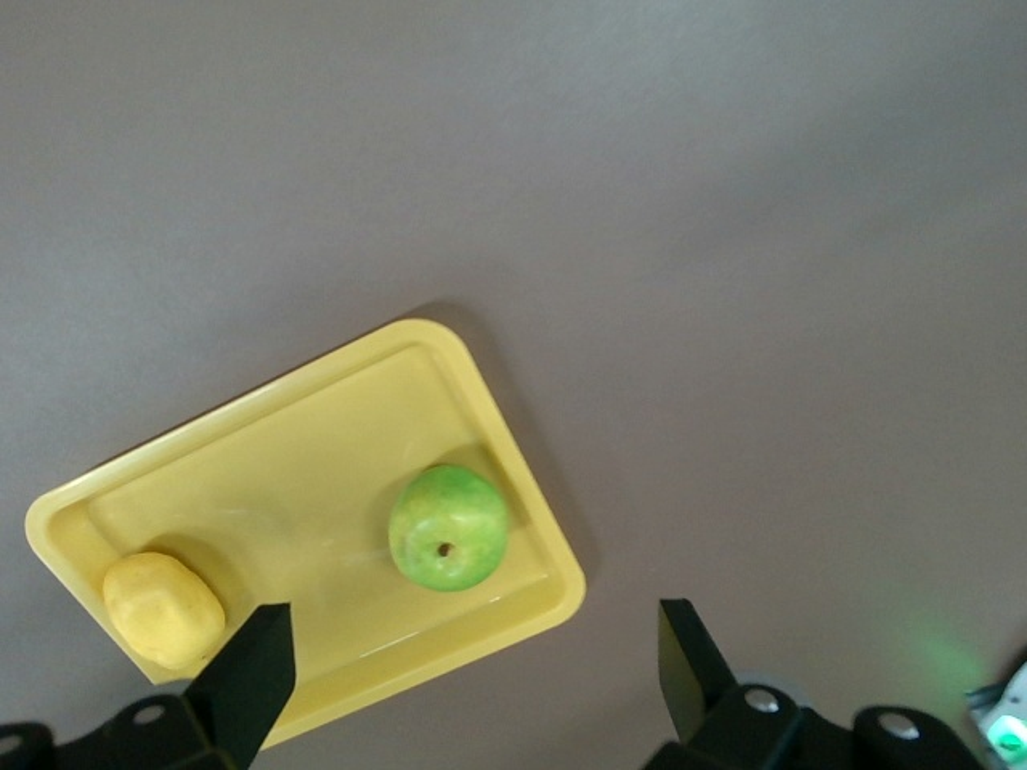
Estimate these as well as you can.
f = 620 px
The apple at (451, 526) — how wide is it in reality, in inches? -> Approximately 3.2 inches
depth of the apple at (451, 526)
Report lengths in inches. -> Approximately 15.5 inches
